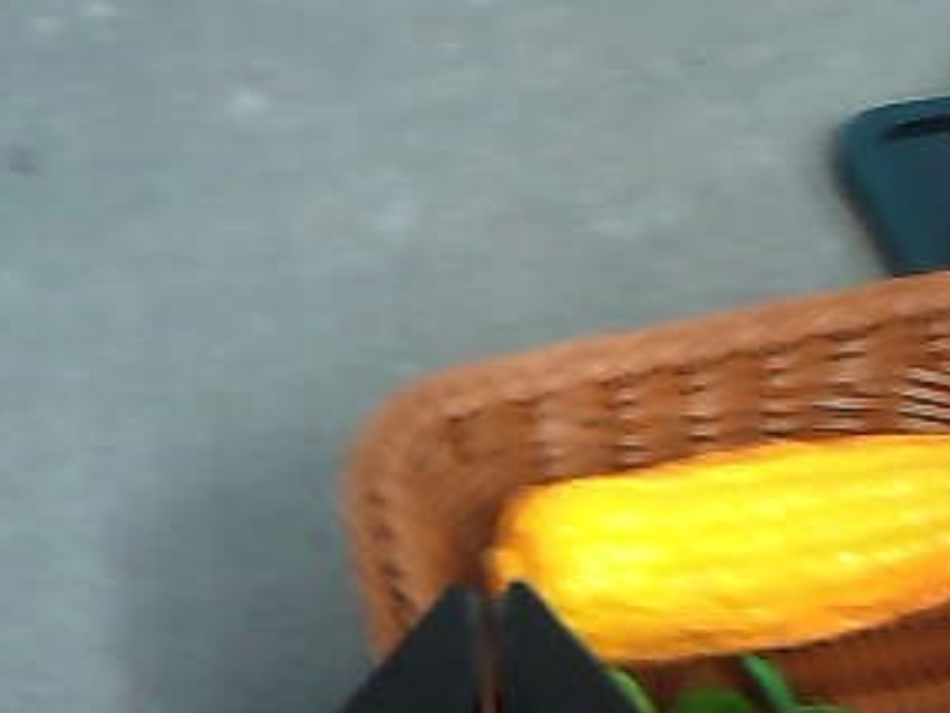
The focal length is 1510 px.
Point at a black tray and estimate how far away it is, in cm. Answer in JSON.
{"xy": [914, 159], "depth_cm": 51.5}
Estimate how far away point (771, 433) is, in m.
0.39
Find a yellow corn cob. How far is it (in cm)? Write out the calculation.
Location: (774, 543)
Endpoints: (754, 445), (789, 643)
Span in pixels = sqrt((789 - 754)^2 + (643 - 445)^2) = 201 px
Actual span ≈ 4.5 cm
Depth = focal length * actual span / span in pixels = 1510 * 4.5 / 201 = 33.8 cm
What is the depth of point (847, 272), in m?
0.48
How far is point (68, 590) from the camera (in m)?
0.40
